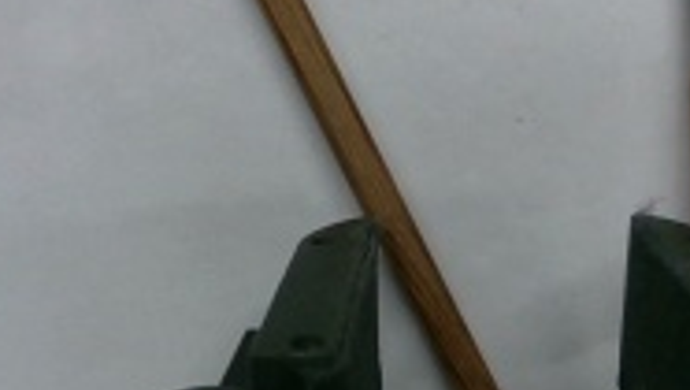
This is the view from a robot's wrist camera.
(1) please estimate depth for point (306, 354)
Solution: About 70 mm from the camera.
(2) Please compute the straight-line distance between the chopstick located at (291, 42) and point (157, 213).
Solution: It comes to 31 mm.
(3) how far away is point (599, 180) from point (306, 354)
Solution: About 64 mm apart.
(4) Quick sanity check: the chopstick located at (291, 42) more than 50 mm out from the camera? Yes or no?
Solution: yes
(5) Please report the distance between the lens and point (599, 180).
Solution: About 117 mm from the camera.
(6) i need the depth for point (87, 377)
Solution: Estimated at 116 mm.
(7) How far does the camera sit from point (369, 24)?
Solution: Roughly 121 mm.
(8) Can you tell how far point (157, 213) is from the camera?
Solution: Maybe 119 mm.
